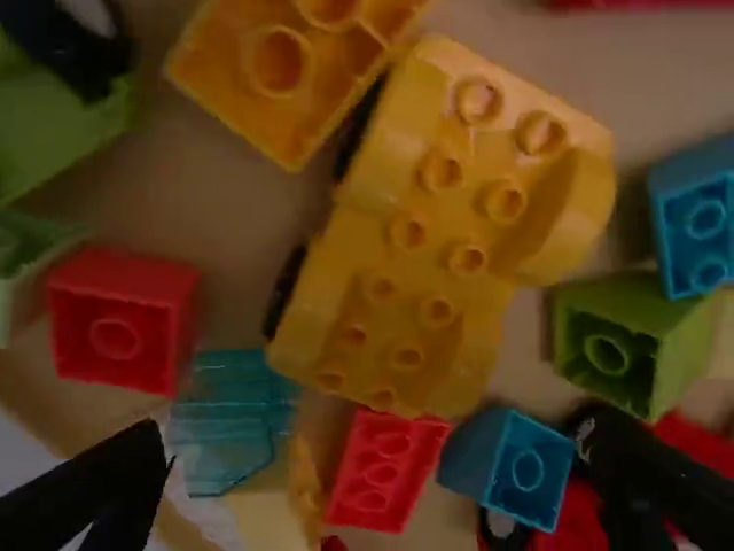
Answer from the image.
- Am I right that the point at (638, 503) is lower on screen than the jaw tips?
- yes
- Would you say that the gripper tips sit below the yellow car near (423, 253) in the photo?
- yes
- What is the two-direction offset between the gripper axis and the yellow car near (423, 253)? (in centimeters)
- right: 1.1 cm, up: 3.1 cm
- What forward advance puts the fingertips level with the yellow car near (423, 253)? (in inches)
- around 1.1 in
